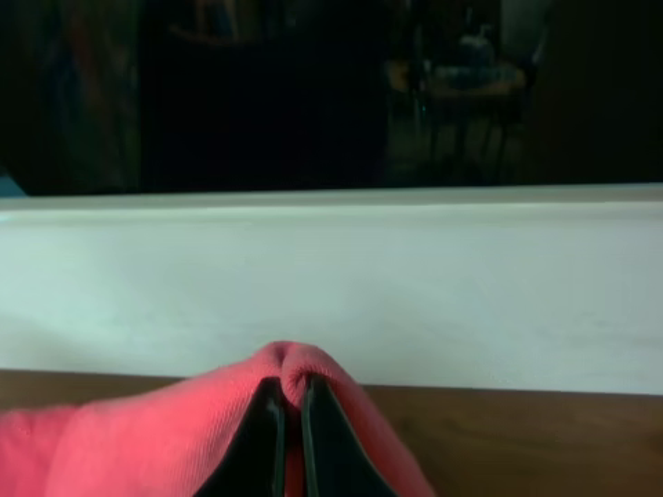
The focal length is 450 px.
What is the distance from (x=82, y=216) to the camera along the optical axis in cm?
68.3

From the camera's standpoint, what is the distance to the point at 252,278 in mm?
729

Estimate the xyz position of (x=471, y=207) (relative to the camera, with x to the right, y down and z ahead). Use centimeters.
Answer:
(19.4, -5.7, 64.5)

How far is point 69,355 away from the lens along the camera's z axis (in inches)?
34.00

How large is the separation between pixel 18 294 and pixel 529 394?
0.949 m

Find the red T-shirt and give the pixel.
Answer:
(90, 449)

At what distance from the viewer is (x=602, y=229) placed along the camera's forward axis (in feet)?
2.139

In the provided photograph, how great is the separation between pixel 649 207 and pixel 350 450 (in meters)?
0.708

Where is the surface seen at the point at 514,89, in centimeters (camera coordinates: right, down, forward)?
(23.6, -20.8, 60.2)

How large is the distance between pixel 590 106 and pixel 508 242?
0.203m

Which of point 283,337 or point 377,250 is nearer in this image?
point 377,250

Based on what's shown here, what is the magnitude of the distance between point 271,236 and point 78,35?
388 millimetres

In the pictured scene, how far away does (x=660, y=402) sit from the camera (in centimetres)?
80.7

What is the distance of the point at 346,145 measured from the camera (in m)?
0.651

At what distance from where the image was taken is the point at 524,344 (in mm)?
777

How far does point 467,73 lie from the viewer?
59.4 centimetres

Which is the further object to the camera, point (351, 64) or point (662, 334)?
point (662, 334)

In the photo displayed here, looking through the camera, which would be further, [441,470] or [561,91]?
[441,470]
